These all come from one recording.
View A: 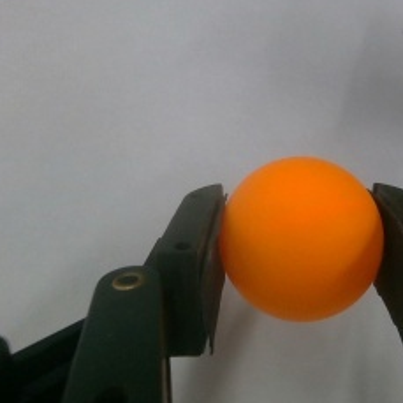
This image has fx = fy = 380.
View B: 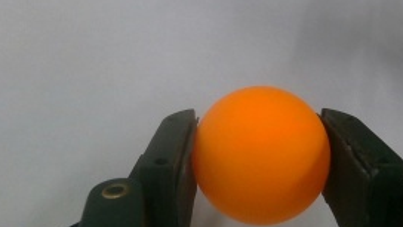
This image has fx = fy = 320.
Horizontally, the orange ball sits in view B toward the right.
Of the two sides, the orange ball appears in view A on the right.
